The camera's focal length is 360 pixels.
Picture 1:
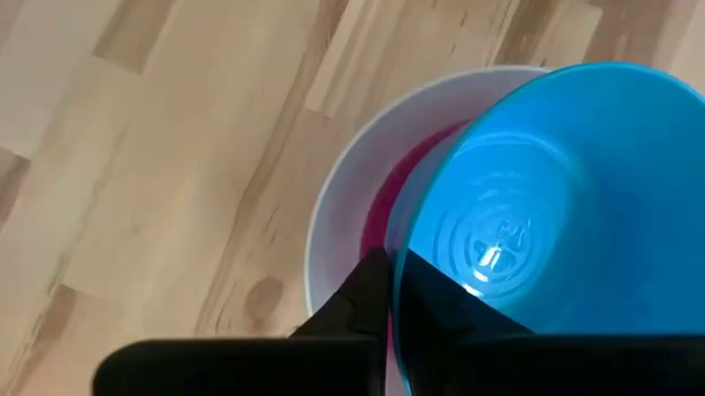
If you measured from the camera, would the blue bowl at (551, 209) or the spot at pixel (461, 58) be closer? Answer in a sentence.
In the comparison between the blue bowl at (551, 209) and the spot at pixel (461, 58), the closer to the camera is the blue bowl at (551, 209).
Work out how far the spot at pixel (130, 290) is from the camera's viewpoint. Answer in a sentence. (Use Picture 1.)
The camera is separated from the spot at pixel (130, 290) by 202 millimeters.
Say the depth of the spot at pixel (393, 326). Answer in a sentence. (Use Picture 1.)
Seen from the camera, the spot at pixel (393, 326) lies at a depth of 88 millimeters.
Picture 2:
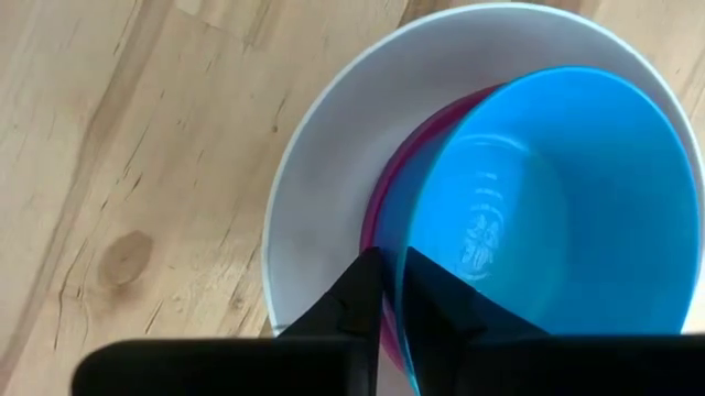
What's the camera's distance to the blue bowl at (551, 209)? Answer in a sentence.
The depth of the blue bowl at (551, 209) is 147 millimeters.
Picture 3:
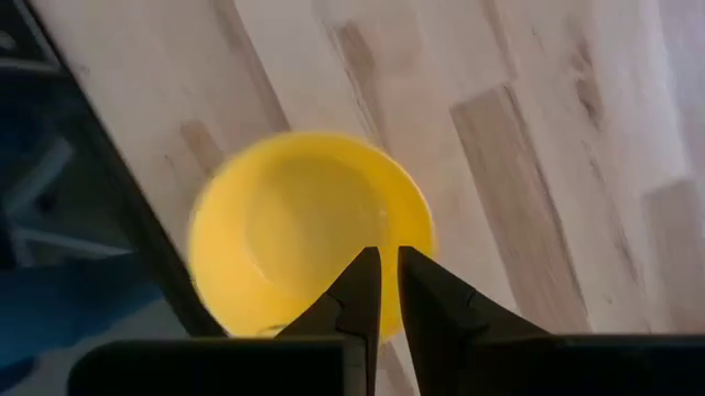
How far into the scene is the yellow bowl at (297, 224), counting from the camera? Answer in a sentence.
The yellow bowl at (297, 224) sits 219 millimeters from the camera.
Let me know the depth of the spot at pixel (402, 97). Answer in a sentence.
Relative to the camera, the spot at pixel (402, 97) sits at a depth of 208 millimeters.
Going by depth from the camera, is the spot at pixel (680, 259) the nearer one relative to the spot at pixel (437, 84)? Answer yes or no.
No.
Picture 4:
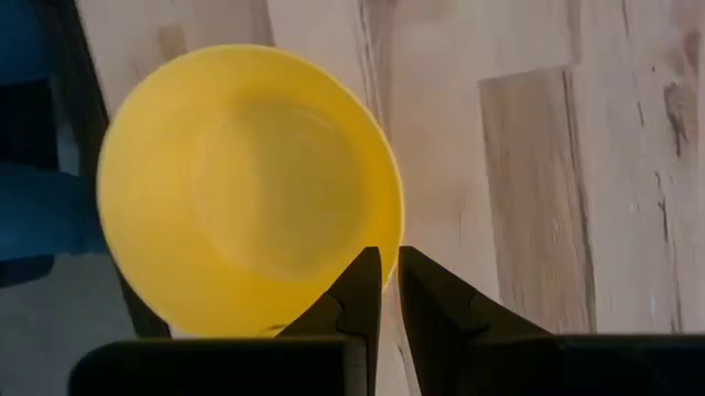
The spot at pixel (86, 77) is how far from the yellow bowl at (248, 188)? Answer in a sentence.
The estimated distance from the spot at pixel (86, 77) to the yellow bowl at (248, 188) is 104 millimeters.
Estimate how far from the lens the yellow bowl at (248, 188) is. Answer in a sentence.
From the viewpoint of this photo, the yellow bowl at (248, 188) is 184 millimeters away.
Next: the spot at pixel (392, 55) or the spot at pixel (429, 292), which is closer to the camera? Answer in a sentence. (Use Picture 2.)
Comparing the spot at pixel (392, 55) and the spot at pixel (429, 292), the smaller distance from the camera belongs to the spot at pixel (429, 292).
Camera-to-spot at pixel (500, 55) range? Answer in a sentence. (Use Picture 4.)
From the lens, the spot at pixel (500, 55) is about 158 millimeters away.
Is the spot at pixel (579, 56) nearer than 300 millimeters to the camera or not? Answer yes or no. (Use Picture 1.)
Yes.
